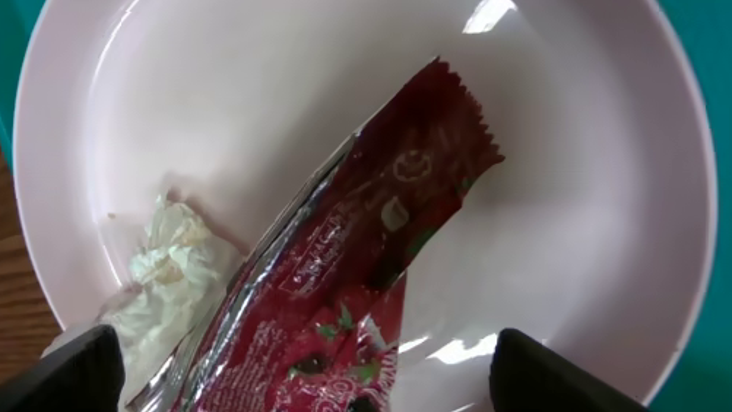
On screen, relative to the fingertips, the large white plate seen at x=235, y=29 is higher.
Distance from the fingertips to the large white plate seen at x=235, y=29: 3.7 inches.
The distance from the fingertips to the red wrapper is 1.4 inches.
